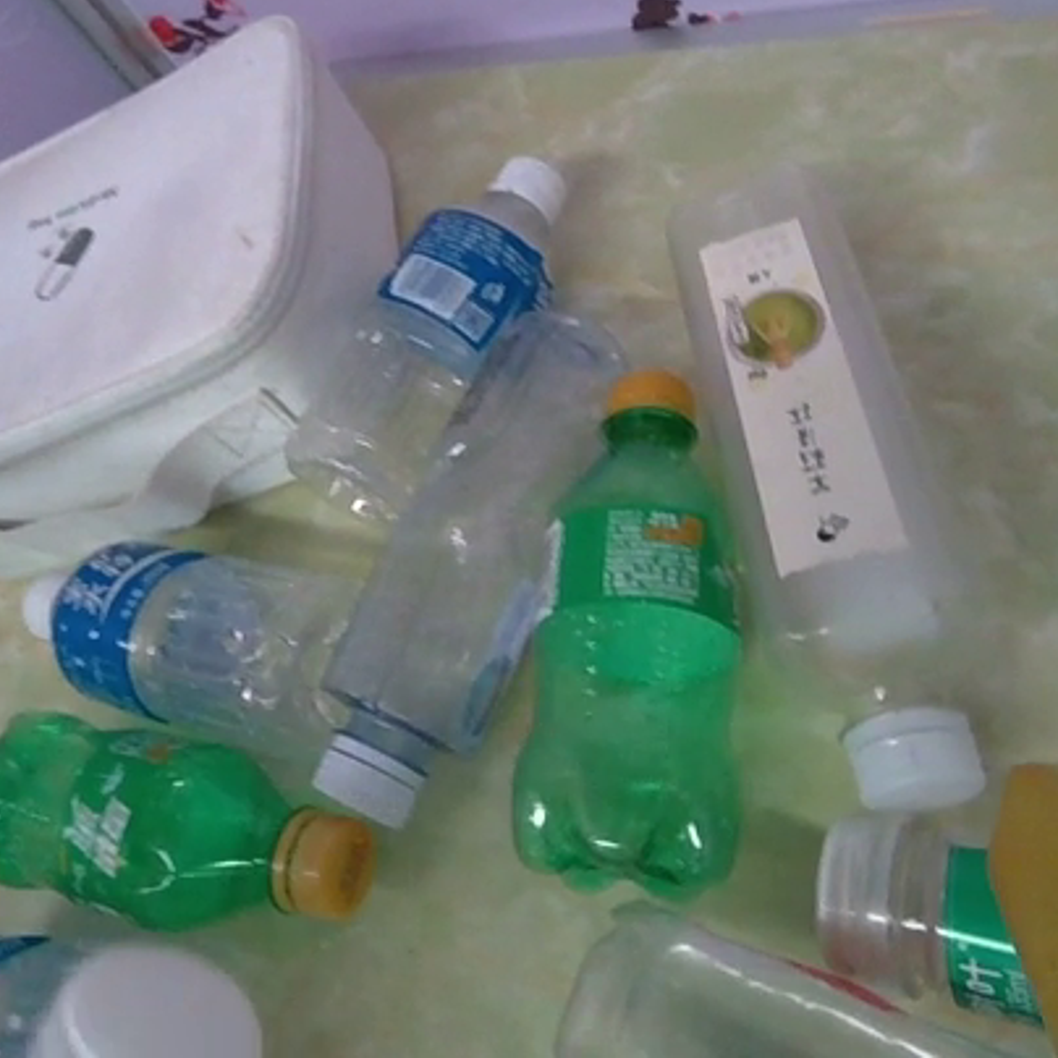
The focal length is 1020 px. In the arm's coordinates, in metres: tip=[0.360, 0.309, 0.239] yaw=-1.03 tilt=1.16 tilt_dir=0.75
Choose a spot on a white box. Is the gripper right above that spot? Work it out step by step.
White box: at (77, 312)
Spot straight below the gripper: below the picture
Offset right in the picture: about -0.240 m
Offset up in the picture: about 0.284 m
Picture right, in the arm's axes = (cos(yaw), sin(yaw)) = (cos(-1.03), sin(-1.03)) = (0.515, -0.857)
Picture up, in the arm's axes = (-sin(yaw), cos(yaw)) = (0.857, 0.515)
Move = offset right * picture right + offset up * picture up = -0.240 * (0.515, -0.857) + 0.284 * (0.857, 0.515) = (0.120, 0.352) m
Goal = tip + move = (0.360, 0.309) + (0.120, 0.352) = (0.480, 0.661) m
Distance to move = sqrt(0.120^2 + 0.352^2) = 0.372 m
Lined up (within 0.02 m)? 0.372 >= 0.02, so no
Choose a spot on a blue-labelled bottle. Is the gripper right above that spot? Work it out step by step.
Blue-labelled bottle: at (433, 312)
Spot straight below the gripper: below the picture
Offset right in the picture: about -0.088 m
Offset up in the picture: about 0.245 m
Picture right, in the arm's axes = (cos(yaw), sin(yaw)) = (cos(-1.03), sin(-1.03)) = (0.515, -0.857)
Picture up, in the arm's axes = (-sin(yaw), cos(yaw)) = (0.857, 0.515)
Move = offset right * picture right + offset up * picture up = -0.088 * (0.515, -0.857) + 0.245 * (0.857, 0.515) = (0.165, 0.202) m
Goal = tip + move = (0.360, 0.309) + (0.165, 0.202) = (0.525, 0.511) m
Distance to move = sqrt(0.165^2 + 0.202^2) = 0.261 m
Lined up (within 0.02 m)? 0.261 >= 0.02, so no
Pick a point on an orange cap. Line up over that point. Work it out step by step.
Orange cap: at (650, 394)
Spot straight below the gripper: below the picture
Offset right in the picture: about -0.016 m
Offset up in the picture: about 0.191 m
Picture right, in the arm's axes = (cos(yaw), sin(yaw)) = (cos(-1.03), sin(-1.03)) = (0.515, -0.857)
Picture up, in the arm's axes = (-sin(yaw), cos(yaw)) = (0.857, 0.515)
Move = offset right * picture right + offset up * picture up = -0.016 * (0.515, -0.857) + 0.191 * (0.857, 0.515) = (0.155, 0.112) m
Goal = tip + move = (0.360, 0.309) + (0.155, 0.112) = (0.515, 0.421) m
Distance to move = sqrt(0.155^2 + 0.112^2) = 0.191 m
Lined up already (within 0.02 m)? 0.191 >= 0.02, so no
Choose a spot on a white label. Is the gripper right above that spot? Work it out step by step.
White label: at (810, 433)
Spot straight below the gripper: below the picture
Offset right in the picture: about 0.029 m
Offset up in the picture: about 0.147 m
Picture right, in the arm's axes = (cos(yaw), sin(yaw)) = (cos(-1.03), sin(-1.03)) = (0.515, -0.857)
Picture up, in the arm's axes = (-sin(yaw), cos(yaw)) = (0.857, 0.515)
Move = offset right * picture right + offset up * picture up = 0.029 * (0.515, -0.857) + 0.147 * (0.857, 0.515) = (0.141, 0.051) m
Goal = tip + move = (0.360, 0.309) + (0.141, 0.051) = (0.501, 0.360) m
Distance to move = sqrt(0.141^2 + 0.051^2) = 0.150 m
Lined up (within 0.02 m)? 0.150 >= 0.02, so no
